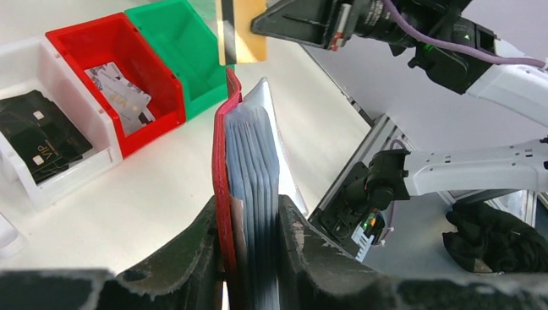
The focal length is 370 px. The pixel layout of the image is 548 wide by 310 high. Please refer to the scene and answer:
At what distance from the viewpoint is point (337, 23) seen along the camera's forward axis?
38.7 cm

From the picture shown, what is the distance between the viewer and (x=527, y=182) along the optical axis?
0.518m

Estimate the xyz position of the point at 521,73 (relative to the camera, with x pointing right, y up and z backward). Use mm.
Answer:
(280, 92, -426)

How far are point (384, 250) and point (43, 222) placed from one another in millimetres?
595

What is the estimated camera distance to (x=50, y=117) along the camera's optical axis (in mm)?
466

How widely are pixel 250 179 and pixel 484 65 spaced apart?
410 mm

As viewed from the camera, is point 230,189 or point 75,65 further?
point 75,65

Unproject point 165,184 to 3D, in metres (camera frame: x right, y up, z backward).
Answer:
(-0.160, -0.044, -0.530)

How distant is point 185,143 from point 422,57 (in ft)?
1.178

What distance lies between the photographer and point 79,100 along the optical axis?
1.471ft

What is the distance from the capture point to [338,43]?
395 millimetres

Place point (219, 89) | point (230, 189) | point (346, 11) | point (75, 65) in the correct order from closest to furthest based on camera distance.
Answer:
point (230, 189)
point (346, 11)
point (75, 65)
point (219, 89)

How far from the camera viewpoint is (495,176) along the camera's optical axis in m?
0.529

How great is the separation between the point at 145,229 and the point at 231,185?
0.416m

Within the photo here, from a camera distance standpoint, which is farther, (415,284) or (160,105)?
(160,105)

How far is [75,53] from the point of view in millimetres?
498

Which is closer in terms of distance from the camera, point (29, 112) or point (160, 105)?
point (29, 112)

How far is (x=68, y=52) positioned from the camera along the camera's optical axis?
0.447 metres

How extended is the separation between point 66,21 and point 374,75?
0.659 metres

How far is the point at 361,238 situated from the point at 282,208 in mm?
623

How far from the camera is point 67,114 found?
48.5 centimetres

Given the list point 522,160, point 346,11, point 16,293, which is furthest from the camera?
point 522,160

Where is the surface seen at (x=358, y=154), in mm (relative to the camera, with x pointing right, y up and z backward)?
(185, 2, -818)
